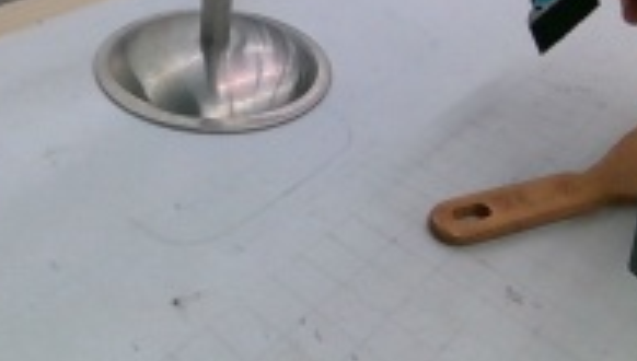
Which is nearer to us in this shot, the point at (x=346, y=165) or the point at (x=261, y=244)?
=> The point at (x=261, y=244).
Please tell me the depth of the point at (x=569, y=1) as seen from the camera. (Unit: centimeters)
=> ~36.3cm.
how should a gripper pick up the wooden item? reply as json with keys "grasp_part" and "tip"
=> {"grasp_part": "handle", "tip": "close the fingers across the narrow sides of the handle and lift gently"}
From the camera, how far is the utensil at (x=530, y=201)? (Unit: centimeters)
=> ~36.8cm.
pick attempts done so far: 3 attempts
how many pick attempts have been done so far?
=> 3 attempts have been done so far.
I'm wondering how far the utensil at (x=530, y=201) is from the point at (x=261, y=244). (Unit: centimeters)
=> ~13.5cm.
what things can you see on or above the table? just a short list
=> metal bowl, wooden handled thing, metal rod, dark piece at the top
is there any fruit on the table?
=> no, no fruit
